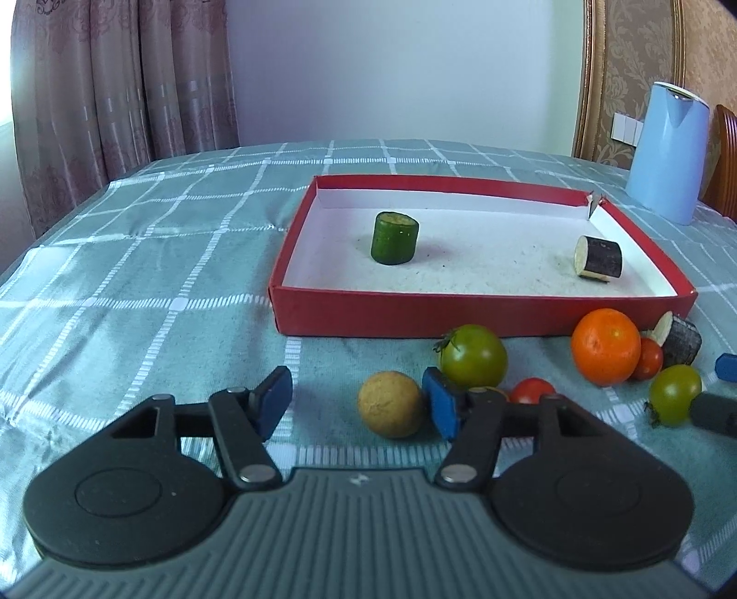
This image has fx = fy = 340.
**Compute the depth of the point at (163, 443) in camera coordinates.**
The depth is 64mm.

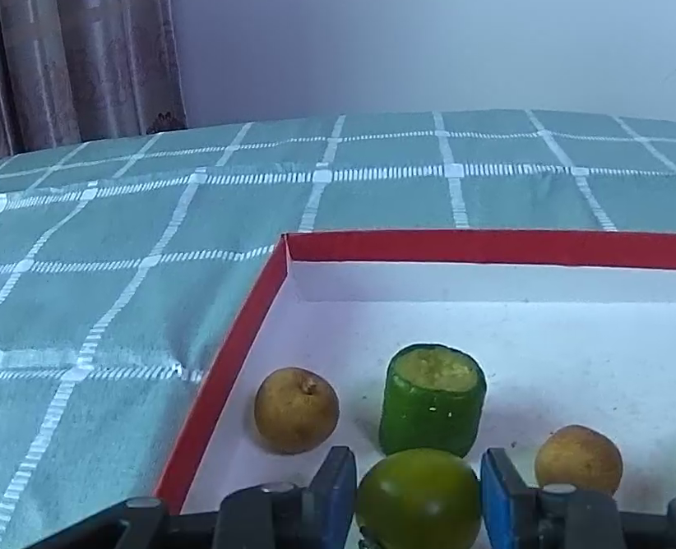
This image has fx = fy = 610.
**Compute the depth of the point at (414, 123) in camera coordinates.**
The depth is 528mm.

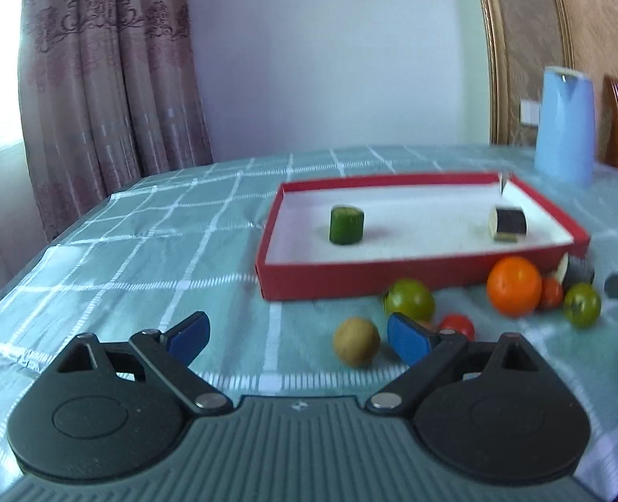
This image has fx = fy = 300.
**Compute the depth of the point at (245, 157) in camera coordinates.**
The depth is 1265mm.

